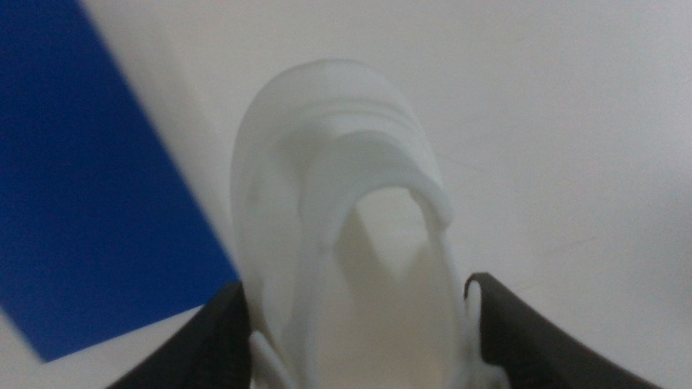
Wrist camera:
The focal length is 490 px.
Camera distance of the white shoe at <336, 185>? 18.5 centimetres
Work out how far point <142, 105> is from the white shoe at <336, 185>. 7.9 centimetres
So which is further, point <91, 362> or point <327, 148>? point <91, 362>
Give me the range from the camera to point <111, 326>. 21.4 centimetres
